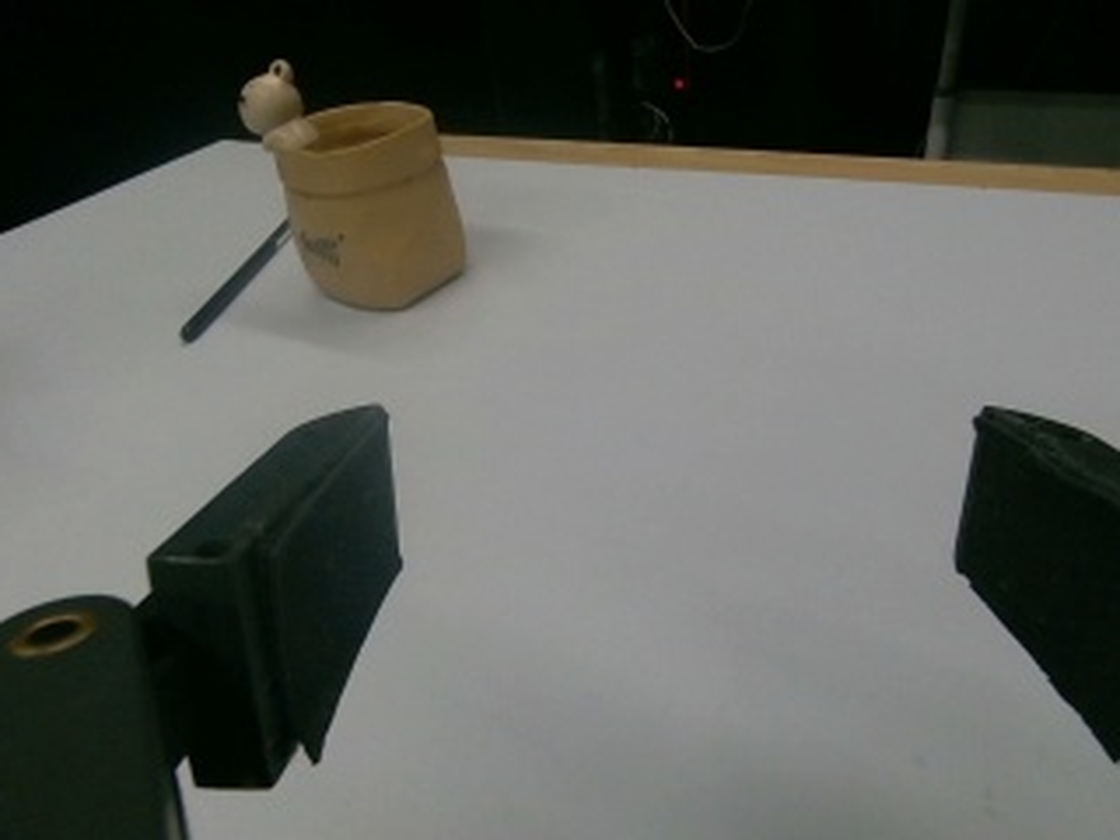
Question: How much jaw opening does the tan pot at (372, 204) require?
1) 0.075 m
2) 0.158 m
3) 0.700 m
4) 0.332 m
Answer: 1

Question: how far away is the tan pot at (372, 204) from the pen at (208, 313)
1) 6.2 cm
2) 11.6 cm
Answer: 2

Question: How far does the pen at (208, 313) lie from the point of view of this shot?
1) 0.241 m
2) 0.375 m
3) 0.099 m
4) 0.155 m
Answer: 2

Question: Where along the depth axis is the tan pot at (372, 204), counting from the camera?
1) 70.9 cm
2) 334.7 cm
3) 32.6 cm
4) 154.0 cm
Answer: 3

